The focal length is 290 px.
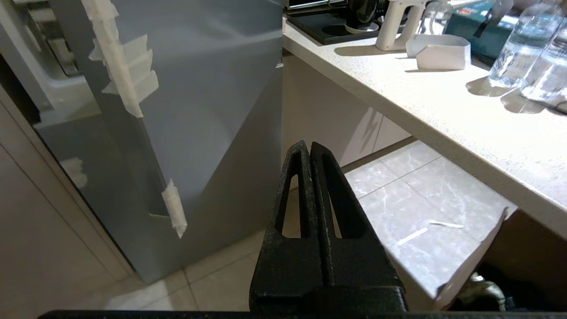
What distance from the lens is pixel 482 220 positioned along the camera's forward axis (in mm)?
1452

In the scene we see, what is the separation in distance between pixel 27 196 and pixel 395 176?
1611mm

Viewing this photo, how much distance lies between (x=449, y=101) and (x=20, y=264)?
1.28 meters

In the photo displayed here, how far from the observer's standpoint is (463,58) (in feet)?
2.30

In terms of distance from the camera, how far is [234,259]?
1251mm

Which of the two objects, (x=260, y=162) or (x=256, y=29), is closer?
(x=256, y=29)

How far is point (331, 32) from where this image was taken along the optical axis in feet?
2.89

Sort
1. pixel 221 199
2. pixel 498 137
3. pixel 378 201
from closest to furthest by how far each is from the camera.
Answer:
pixel 498 137, pixel 221 199, pixel 378 201

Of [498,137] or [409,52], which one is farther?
[409,52]

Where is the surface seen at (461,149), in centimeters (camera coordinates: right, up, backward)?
(30.8, 1.8, -49.6)

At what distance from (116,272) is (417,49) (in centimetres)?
130.4

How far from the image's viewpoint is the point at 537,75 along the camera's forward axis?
616 millimetres

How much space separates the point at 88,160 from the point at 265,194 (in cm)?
65.2

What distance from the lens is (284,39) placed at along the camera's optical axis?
2.869ft

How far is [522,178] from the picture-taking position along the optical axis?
1.433 feet

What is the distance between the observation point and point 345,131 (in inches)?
54.13

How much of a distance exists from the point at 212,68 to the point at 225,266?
33.62 inches

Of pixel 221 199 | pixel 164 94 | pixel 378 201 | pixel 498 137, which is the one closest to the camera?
pixel 498 137

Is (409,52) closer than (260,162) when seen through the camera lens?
Yes

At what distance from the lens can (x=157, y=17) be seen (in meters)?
0.60

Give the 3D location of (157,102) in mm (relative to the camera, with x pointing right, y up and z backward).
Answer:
(-319, 143, -711)

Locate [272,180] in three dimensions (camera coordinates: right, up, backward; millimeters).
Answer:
(-52, -86, -1157)

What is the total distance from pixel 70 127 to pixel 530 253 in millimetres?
1444
